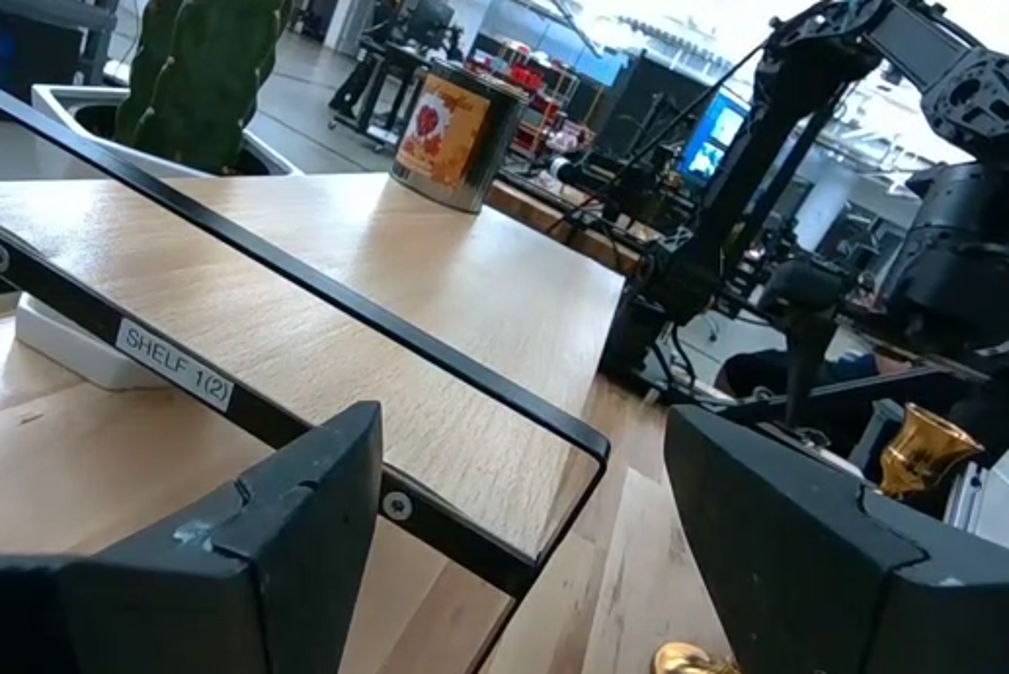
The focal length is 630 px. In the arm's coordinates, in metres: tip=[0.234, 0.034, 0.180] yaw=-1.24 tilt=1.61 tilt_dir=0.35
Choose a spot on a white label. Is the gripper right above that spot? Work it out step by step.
White label: pixel (143, 346)
Going straight down, the gripper lands at: (435, 609)
Gap right in the image ≈ -0.087 m
Gap up in the image ≈ 0.060 m
Image right, in the arm's axes = (cos(yaw), sin(yaw)) = (cos(-1.24), sin(-1.24)) = (0.325, -0.946)
Image up, in the arm's axes = (-sin(yaw), cos(yaw)) = (0.946, 0.325)
Move = gap right × image right + gap up × image up = -0.087 × (0.325, -0.946) + 0.060 × (0.946, 0.325) = (0.028, 0.102) m
Goal = tip + move = (0.234, 0.034) + (0.028, 0.102) = (0.262, 0.136) m
Length of the move = √(0.028² + 0.102²) = 0.106 m
Lined up (within 0.02 m)? 0.106 ≥ 0.02, so no
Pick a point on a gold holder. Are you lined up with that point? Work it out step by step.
Gold holder: pixel (931, 444)
Going straight down, the gripper lands at: (435, 609)
Gap right in the image ≈ 0.322 m
Gap up in the image ≈ 0.269 m
Image right, in the arm's axes = (cos(yaw), sin(yaw)) = (cos(-1.24), sin(-1.24)) = (0.325, -0.946)
Image up, in the arm's axes = (-sin(yaw), cos(yaw)) = (0.946, 0.325)
Move = gap right × image right + gap up × image up = 0.322 × (0.325, -0.946) + 0.269 × (0.946, 0.325) = (0.359, -0.217) m
Goal = tip + move = (0.234, 0.034) + (0.359, -0.217) = (0.593, -0.183) m
Length of the move = √(0.359² + (-0.217)²) = 0.419 m
Lined up (within 0.02 m)? 0.419 ≥ 0.02, so no
